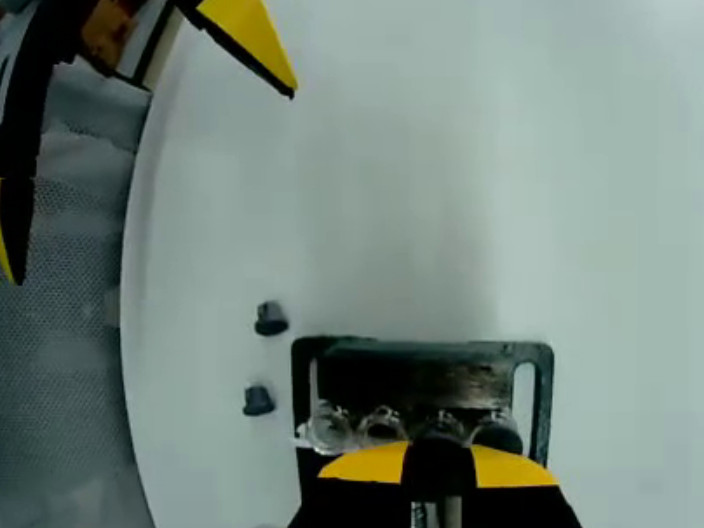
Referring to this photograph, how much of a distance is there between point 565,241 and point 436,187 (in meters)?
0.076

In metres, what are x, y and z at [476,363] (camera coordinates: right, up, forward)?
(0.049, -0.040, 0.137)

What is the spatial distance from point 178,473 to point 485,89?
0.334 meters

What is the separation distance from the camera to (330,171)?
0.688ft

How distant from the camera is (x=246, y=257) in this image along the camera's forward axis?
0.719 ft

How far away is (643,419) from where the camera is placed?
5.79 inches

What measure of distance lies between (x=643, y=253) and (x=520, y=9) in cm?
18.2

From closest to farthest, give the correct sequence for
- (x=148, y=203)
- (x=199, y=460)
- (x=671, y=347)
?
(x=671, y=347)
(x=199, y=460)
(x=148, y=203)

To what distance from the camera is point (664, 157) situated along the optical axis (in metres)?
0.156

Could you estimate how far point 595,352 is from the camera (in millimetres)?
161

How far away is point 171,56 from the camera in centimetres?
26.7

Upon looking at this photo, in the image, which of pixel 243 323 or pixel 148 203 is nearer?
pixel 243 323

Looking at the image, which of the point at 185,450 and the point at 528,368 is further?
the point at 185,450

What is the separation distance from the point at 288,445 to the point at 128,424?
0.158 metres

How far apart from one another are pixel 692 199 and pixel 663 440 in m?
0.150

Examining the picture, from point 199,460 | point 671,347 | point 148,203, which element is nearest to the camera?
point 671,347

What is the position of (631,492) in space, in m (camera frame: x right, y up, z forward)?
(0.159, -0.141, 0.142)

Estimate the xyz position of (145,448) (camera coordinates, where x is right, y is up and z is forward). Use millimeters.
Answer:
(-173, -141, 235)

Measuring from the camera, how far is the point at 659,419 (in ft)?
0.472

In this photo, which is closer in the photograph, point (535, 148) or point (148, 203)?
point (535, 148)

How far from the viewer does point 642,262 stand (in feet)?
0.515

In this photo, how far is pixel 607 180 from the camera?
0.167 metres

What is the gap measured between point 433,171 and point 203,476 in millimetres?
253
